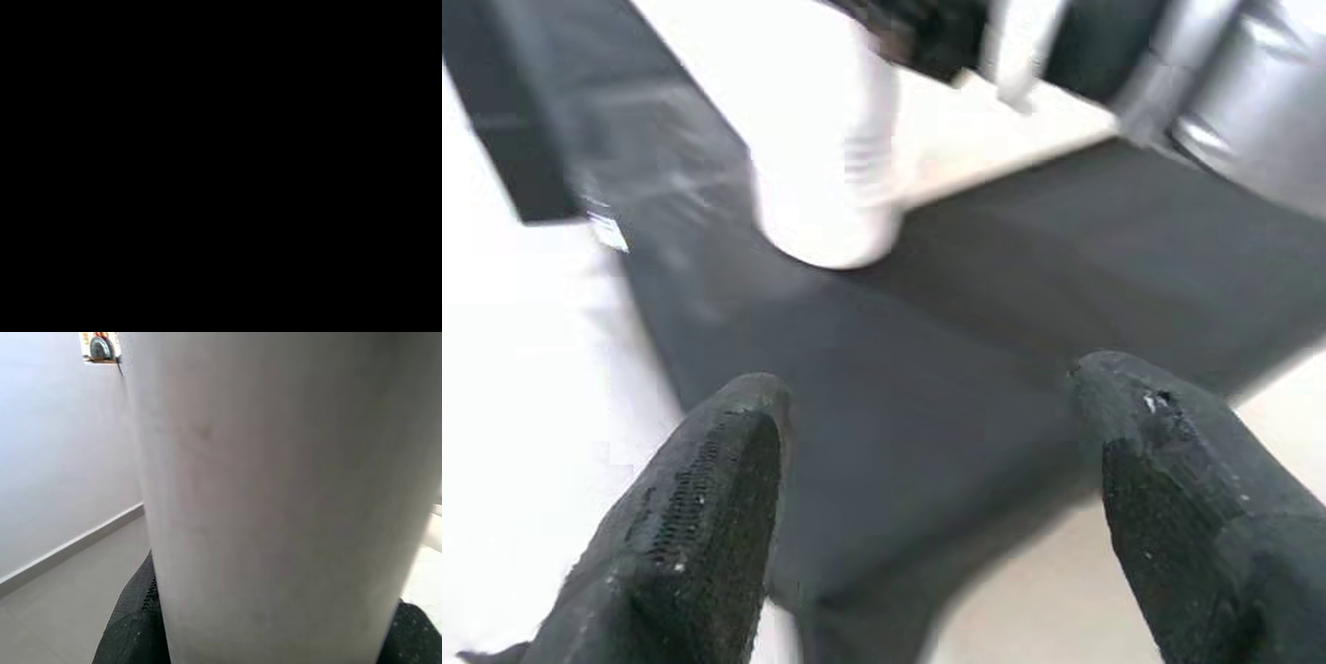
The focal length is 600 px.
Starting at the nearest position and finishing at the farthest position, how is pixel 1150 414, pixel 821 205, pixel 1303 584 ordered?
pixel 1303 584
pixel 1150 414
pixel 821 205

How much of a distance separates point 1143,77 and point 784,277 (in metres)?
0.193

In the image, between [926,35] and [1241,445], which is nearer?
[1241,445]

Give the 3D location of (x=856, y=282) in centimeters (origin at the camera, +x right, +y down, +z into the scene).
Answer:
(-1.3, -2.5, 30.3)

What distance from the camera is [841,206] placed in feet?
0.922

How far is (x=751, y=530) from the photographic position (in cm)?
7.8

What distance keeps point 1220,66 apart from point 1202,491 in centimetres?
12.3

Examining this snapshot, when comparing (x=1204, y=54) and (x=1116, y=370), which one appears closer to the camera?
(x=1116, y=370)

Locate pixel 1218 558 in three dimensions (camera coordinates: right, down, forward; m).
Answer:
(0.034, 0.023, 0.060)

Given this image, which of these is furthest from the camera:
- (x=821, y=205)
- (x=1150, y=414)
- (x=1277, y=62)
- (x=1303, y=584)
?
(x=821, y=205)

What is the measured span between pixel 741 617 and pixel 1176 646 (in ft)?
0.167

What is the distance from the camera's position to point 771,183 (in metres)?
0.284

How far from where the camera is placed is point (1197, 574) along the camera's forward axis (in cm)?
6.3

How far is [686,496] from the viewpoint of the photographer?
66mm

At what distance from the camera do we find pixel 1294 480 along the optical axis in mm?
64

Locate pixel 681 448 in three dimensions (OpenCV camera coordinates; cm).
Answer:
(-2.5, 1.4, 7.3)

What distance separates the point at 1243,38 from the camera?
0.439 feet

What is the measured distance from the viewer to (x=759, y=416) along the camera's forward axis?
83mm

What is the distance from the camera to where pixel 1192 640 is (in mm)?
65

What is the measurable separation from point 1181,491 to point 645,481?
0.060 metres

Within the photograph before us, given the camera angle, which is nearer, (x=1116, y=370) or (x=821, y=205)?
(x=1116, y=370)
